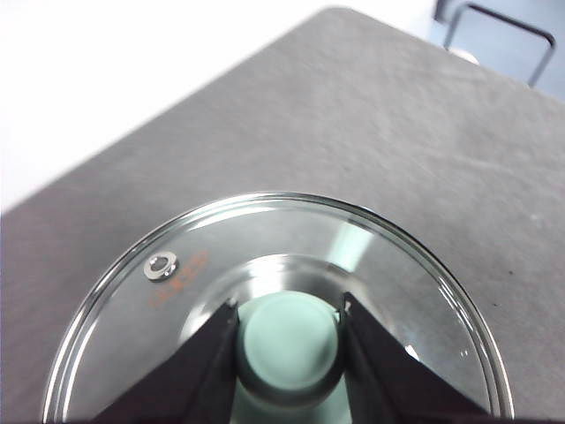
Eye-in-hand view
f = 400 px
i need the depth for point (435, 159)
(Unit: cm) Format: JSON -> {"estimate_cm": 58.4}
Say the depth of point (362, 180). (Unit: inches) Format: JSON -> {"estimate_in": 21.9}
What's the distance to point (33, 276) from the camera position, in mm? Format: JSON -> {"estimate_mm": 456}
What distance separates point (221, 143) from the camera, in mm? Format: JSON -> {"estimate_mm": 586}
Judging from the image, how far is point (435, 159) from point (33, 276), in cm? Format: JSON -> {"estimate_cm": 53.9}
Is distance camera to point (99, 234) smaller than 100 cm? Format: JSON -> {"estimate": true}
